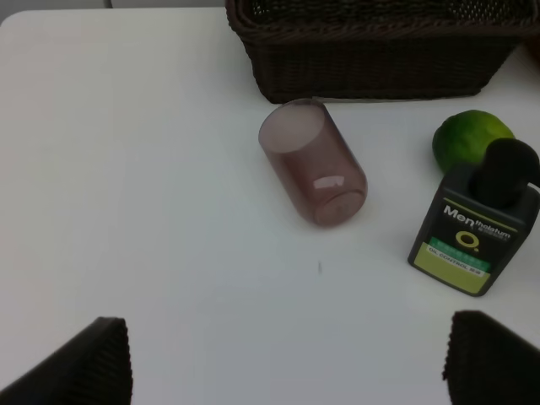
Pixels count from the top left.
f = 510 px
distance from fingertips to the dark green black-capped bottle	256 mm
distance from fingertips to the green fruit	367 mm
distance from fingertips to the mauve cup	292 mm
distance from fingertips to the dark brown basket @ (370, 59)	403 mm
